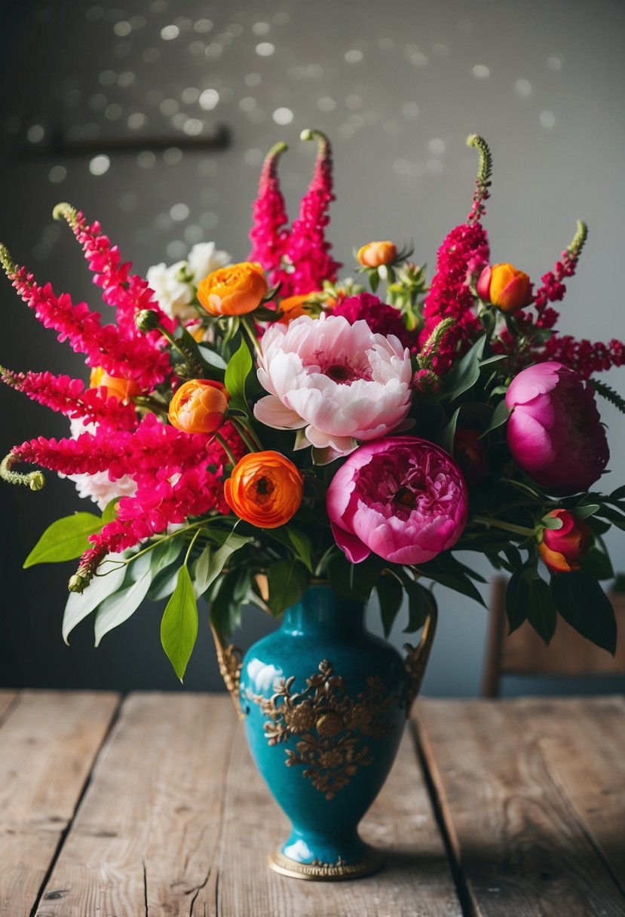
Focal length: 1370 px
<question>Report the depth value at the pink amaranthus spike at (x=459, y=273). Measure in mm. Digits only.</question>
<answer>1132</answer>
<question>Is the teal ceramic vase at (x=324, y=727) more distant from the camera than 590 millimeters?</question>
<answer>Yes</answer>
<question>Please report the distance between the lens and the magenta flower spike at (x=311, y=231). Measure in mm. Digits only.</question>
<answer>1246</answer>
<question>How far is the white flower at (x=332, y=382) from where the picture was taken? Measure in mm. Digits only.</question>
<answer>1049</answer>
